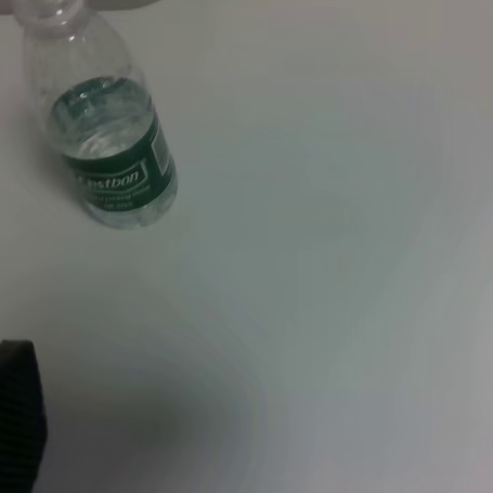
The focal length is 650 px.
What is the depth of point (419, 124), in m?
0.44
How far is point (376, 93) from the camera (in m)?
0.46
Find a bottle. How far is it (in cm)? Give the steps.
Pixel: (87, 87)
Endpoints: (37, 113), (142, 76)
Apparent span = √((142 - 37)² + (113 - 76)²) = 111 px
Physical span ≈ 5.7 cm
Distance = focal length × physical span / apparent span = 650 × 5.7 / 111 = 33.4 cm
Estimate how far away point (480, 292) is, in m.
0.37
